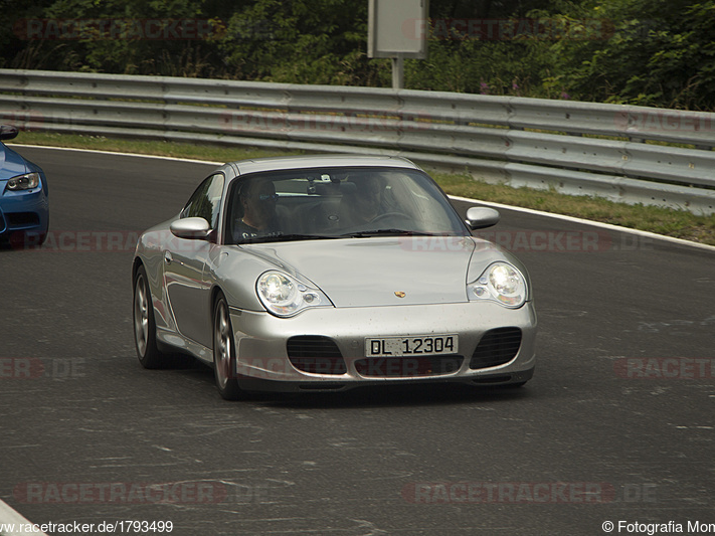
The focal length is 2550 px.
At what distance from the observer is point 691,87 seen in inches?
1550

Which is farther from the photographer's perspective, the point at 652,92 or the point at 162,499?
the point at 652,92

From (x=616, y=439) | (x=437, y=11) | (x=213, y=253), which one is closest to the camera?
(x=616, y=439)

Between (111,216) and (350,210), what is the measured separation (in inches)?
581

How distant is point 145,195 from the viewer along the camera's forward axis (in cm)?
3268

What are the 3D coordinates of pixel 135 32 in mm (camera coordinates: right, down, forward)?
(-5203, -5509, 59793)

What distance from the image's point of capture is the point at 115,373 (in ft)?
50.9

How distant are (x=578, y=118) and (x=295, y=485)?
20.8 meters

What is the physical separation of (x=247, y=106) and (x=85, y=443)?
30.1 meters

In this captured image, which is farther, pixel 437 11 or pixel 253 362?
pixel 437 11

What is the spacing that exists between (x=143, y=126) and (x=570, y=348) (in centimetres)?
2980

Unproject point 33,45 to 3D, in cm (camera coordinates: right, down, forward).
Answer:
(-820, -563, 6466)

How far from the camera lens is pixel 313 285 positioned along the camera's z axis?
43.5ft

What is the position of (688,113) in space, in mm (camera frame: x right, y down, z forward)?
(3535, -1655, 27310)

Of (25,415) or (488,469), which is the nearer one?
(488,469)

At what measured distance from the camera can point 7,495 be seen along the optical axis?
10292 mm

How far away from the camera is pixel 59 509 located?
32.4 ft

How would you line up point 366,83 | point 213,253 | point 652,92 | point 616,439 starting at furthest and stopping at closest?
point 366,83
point 652,92
point 213,253
point 616,439

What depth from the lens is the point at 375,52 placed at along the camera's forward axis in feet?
128

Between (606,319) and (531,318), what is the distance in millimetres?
4888

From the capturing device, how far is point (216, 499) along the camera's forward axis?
10060 millimetres

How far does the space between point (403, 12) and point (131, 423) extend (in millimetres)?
27085

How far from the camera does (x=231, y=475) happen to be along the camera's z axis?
10.7 meters
